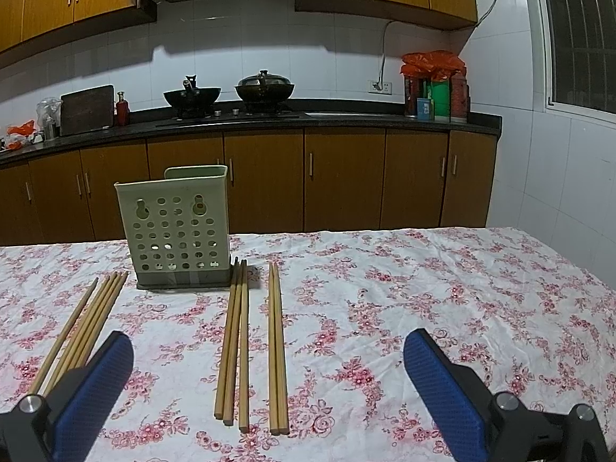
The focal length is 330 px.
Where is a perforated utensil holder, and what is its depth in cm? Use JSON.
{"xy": [176, 217], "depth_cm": 37.1}
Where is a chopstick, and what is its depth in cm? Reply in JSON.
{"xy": [81, 303], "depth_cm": 36.7}
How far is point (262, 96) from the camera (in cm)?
157.9
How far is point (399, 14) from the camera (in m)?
1.557
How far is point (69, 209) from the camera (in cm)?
154.3
